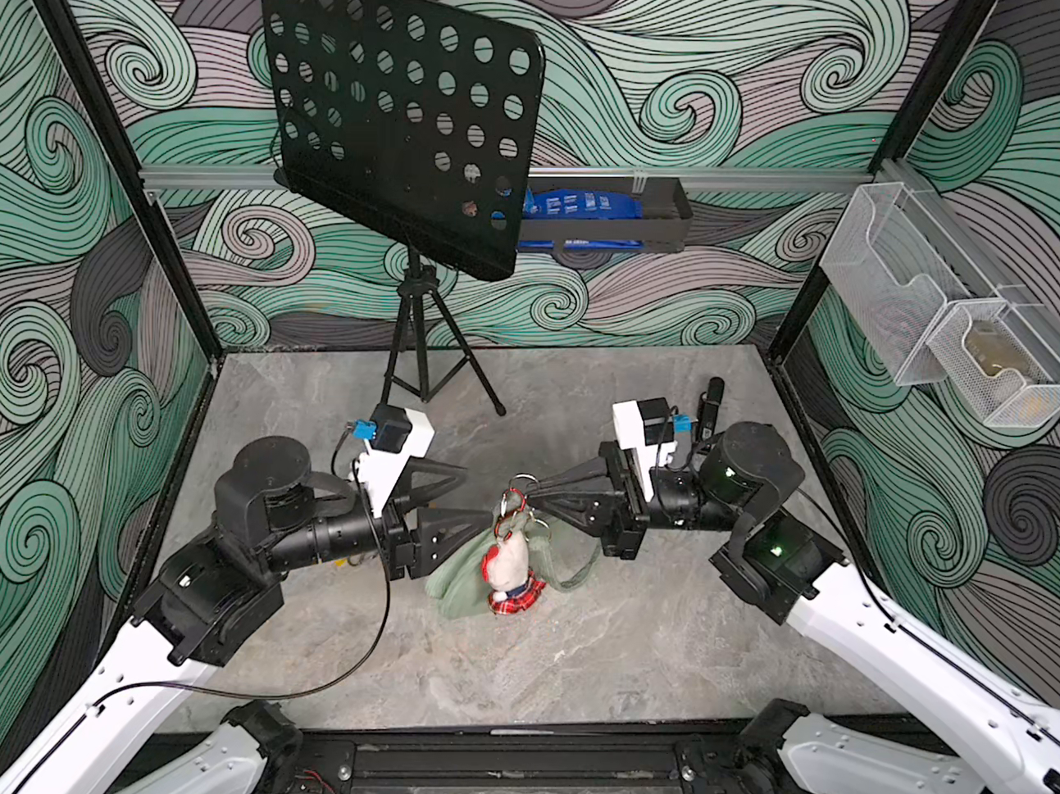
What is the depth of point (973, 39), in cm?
79.8
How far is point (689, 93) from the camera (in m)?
0.886
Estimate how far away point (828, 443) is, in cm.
111.3
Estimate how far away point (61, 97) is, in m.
0.822
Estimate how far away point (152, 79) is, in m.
0.868
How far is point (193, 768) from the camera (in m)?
0.575
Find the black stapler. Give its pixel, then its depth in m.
(711, 400), 1.104 m
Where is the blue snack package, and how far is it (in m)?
(556, 203), 0.937 m
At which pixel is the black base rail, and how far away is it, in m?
(625, 768), 0.759 m
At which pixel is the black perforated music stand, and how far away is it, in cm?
(419, 120), 68.1 cm
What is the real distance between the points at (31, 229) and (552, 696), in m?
0.919
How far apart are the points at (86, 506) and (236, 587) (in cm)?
57.0
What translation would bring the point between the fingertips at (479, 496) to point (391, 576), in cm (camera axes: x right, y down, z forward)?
-7.6, 5.9, -5.6
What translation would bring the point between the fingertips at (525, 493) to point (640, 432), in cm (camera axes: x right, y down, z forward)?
8.9, -6.3, -7.4
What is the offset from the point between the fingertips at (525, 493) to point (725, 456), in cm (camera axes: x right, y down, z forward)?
15.8, -4.3, -7.6
